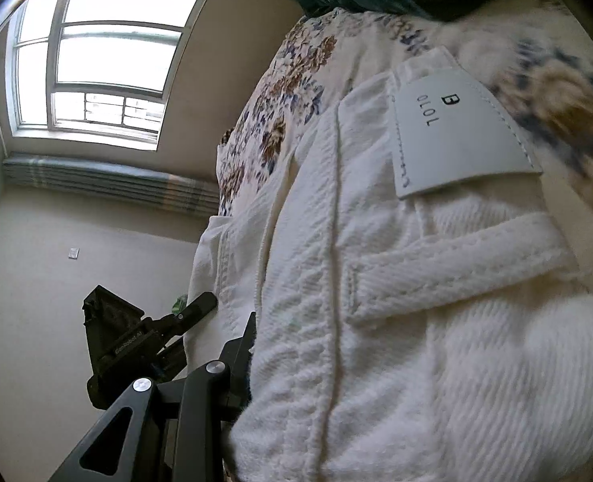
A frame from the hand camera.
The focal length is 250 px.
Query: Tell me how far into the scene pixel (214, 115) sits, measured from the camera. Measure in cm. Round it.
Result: 142 centimetres
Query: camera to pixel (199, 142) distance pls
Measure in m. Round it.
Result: 1.59 metres
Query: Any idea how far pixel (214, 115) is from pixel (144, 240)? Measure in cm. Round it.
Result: 116 centimetres
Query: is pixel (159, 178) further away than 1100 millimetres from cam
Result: yes
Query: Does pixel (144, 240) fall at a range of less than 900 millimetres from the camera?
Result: no
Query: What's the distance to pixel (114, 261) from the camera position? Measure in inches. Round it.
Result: 61 inches
